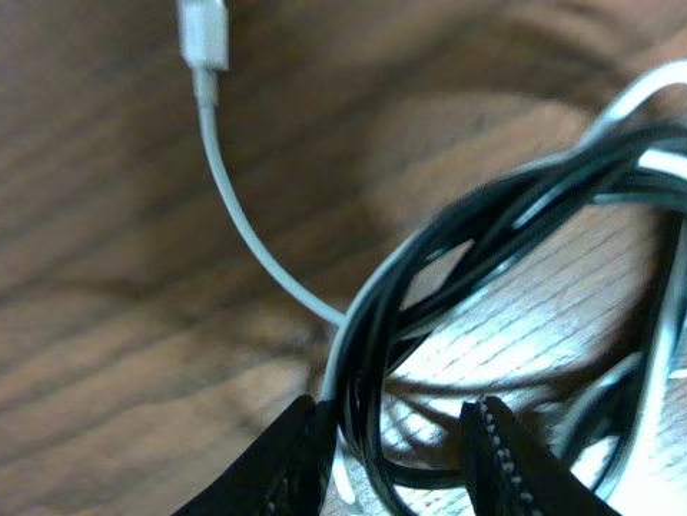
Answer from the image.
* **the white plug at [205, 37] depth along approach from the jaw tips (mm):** 50
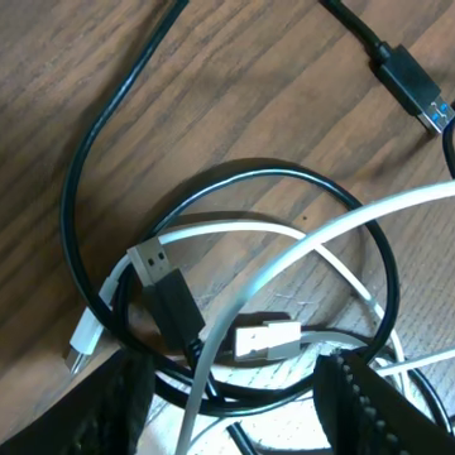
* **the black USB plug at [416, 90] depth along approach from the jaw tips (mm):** 109
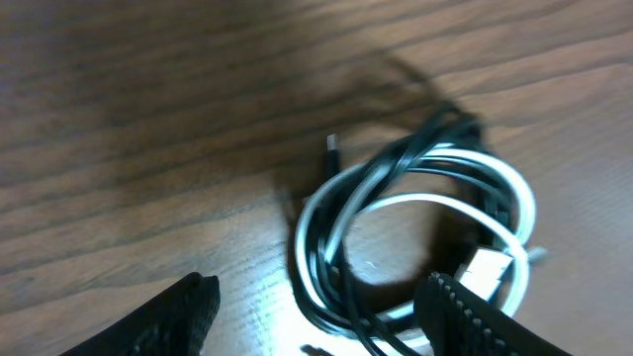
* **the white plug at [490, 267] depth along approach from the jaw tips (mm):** 35
